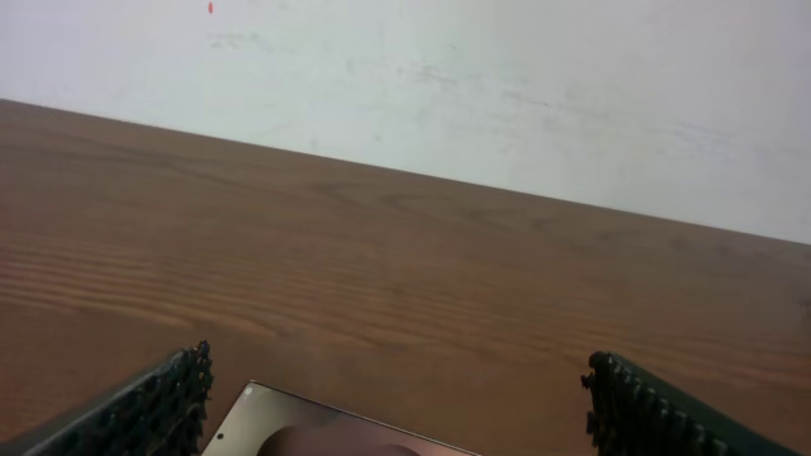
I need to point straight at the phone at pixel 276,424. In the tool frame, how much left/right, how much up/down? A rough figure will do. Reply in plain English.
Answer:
Shift 8 centimetres to the left and 14 centimetres down.
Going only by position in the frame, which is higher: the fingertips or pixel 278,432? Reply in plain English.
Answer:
The fingertips are higher in the frame.
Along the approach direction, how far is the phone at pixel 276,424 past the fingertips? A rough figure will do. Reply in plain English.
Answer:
Something like 9 centimetres.
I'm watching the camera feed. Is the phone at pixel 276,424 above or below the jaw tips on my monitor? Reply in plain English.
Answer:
In the image, the phone at pixel 276,424 is below the jaw tips.
